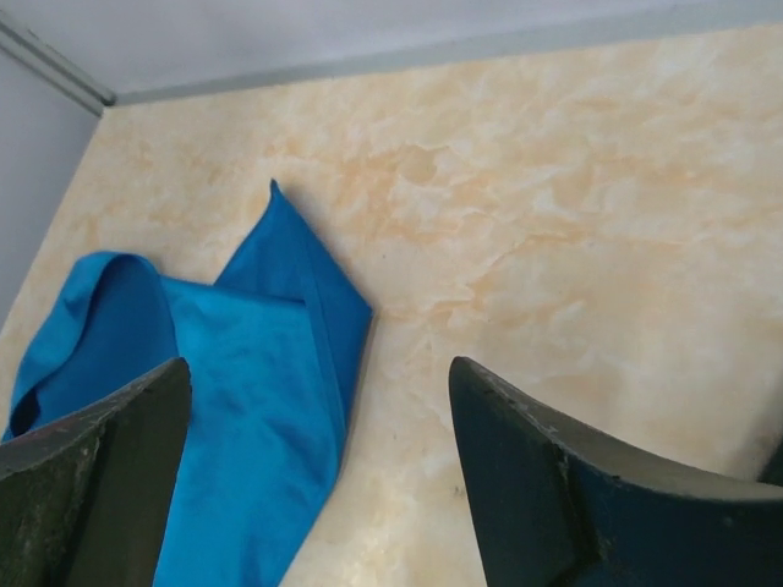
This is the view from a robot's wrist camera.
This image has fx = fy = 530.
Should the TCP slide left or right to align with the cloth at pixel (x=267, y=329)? Left.
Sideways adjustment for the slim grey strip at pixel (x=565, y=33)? 14.5 cm right.
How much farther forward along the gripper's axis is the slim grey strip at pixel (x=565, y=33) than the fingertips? About 24.7 cm.
